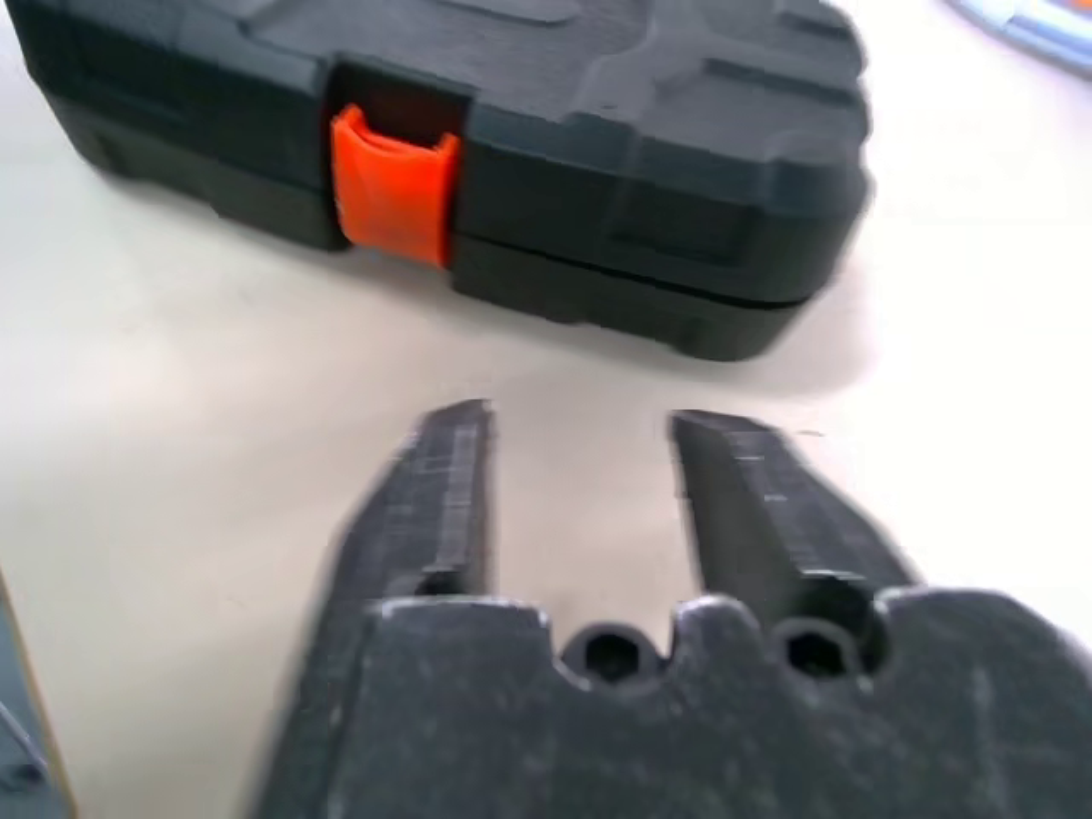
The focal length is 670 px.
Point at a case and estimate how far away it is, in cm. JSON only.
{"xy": [598, 120], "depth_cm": 15.5}
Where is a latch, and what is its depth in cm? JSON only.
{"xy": [394, 186], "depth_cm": 16.4}
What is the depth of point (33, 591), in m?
0.133
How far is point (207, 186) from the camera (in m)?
0.190
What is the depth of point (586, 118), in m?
0.155
